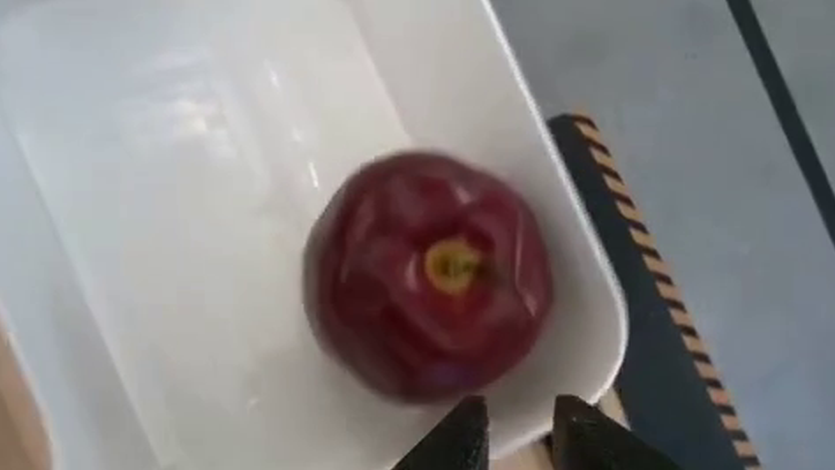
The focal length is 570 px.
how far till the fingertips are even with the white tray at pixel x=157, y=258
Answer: Around 9.3 cm
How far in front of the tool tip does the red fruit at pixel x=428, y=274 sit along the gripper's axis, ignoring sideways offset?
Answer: Around 3.9 cm
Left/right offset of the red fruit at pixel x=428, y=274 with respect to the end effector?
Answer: Left by 1.9 cm
